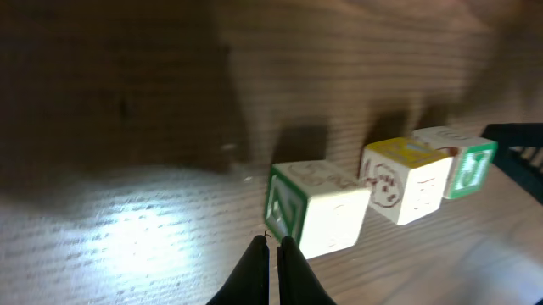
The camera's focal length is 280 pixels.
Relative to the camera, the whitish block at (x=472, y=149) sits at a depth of 138 millimeters.
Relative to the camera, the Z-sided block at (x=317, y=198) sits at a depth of 97 millimeters.
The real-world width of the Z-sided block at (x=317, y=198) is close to 41 millimeters.
